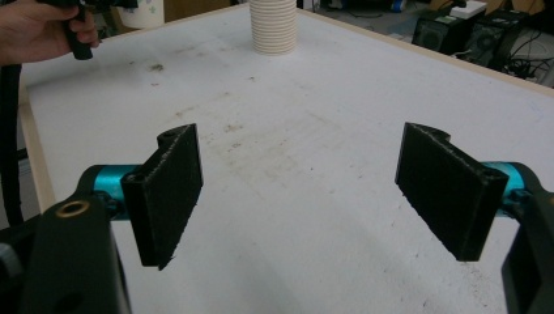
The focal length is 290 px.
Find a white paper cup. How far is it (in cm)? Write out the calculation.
Location: (145, 16)
Edge pixels: (119, 14), (163, 14)
Span in the image = 163 - 119 = 44 px
Real span ~ 5.4 cm
Depth = focal length * real span / span in the image = 290 * 5.4 / 44 = 35.6 cm
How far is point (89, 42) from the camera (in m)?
0.395
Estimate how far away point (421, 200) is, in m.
0.098
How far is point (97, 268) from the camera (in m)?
0.050
